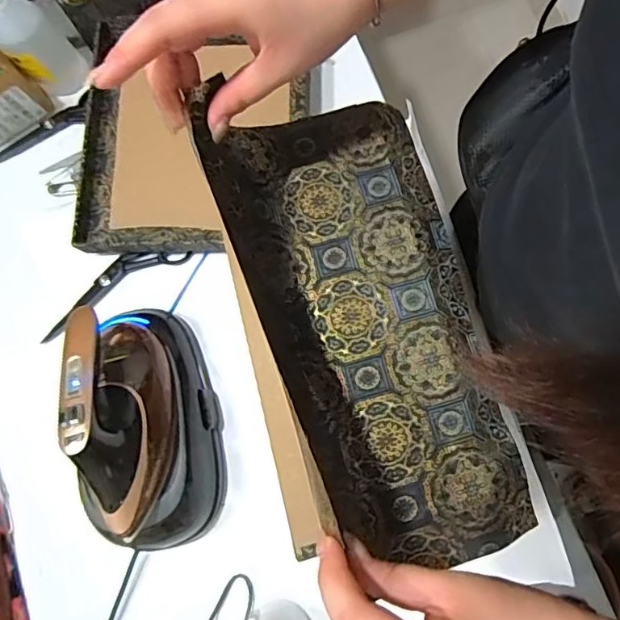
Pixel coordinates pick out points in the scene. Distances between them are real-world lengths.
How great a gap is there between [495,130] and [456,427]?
0.863 ft

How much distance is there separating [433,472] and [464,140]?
302 mm

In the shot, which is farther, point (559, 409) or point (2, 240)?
point (2, 240)

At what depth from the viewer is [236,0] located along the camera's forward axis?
0.31 metres

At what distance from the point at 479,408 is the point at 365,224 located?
0.541 feet

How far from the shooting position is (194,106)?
0.36 metres

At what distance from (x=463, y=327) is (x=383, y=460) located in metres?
0.11

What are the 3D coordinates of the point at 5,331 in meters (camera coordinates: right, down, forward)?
(-0.410, 0.027, 0.837)

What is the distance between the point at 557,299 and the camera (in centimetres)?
29.9

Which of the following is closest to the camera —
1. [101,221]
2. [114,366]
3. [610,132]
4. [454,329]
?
[610,132]

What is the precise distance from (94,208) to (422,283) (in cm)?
58.6

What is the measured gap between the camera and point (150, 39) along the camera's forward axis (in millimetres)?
307

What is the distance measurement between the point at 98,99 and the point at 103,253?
0.24m

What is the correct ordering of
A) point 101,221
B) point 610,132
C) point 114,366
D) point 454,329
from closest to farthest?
point 610,132 → point 454,329 → point 114,366 → point 101,221

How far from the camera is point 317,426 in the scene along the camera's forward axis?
398 mm

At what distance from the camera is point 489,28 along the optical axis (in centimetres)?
72.4

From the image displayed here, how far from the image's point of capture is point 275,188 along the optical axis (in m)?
0.44

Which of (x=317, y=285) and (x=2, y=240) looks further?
(x=2, y=240)

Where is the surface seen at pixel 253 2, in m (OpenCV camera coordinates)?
(-0.028, -0.173, 0.310)

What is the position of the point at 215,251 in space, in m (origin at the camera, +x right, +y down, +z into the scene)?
(-0.125, -0.086, 0.815)

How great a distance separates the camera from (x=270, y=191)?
433 millimetres

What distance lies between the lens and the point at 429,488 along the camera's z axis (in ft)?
1.25
